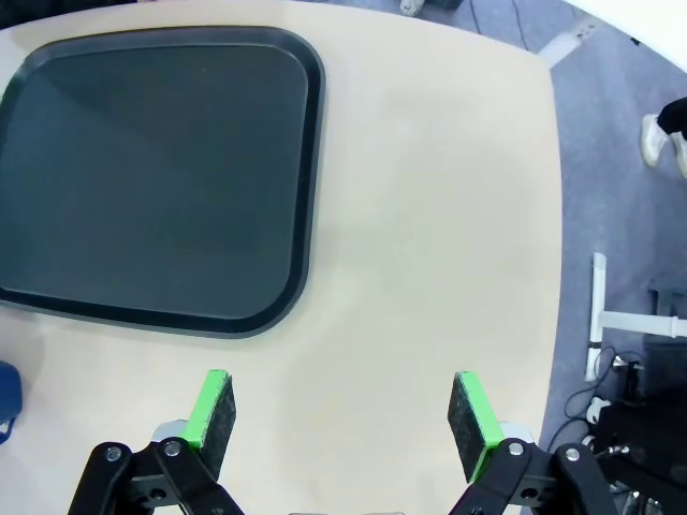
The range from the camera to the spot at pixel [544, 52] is 652 millimeters.
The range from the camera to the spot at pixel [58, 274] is 276 millimeters.
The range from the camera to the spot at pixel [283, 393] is 300 millimeters.
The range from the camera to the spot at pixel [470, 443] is 104 millimeters.
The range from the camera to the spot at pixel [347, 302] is 310 millimeters.
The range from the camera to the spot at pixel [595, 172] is 1308 millimeters.
